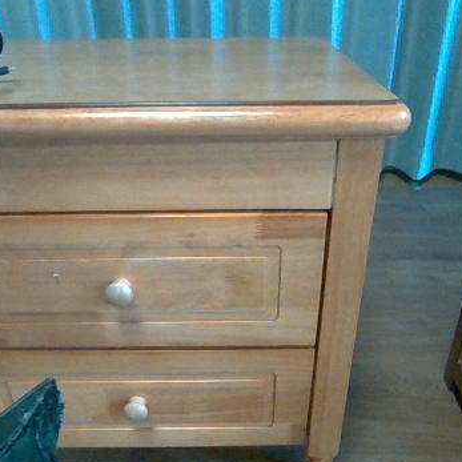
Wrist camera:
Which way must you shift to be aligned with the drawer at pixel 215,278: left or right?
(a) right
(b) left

b

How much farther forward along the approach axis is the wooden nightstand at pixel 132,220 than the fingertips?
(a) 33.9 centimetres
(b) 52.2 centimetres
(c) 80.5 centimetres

a

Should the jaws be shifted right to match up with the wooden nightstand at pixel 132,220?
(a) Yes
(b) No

b

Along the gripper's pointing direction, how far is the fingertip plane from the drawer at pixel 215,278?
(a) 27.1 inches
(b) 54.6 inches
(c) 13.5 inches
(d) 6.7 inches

c

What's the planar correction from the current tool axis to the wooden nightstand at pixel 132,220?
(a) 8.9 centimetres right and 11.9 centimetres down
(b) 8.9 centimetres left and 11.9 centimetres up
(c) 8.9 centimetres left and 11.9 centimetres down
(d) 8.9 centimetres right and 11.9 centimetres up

c

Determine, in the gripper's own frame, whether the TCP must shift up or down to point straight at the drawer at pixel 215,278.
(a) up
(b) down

b

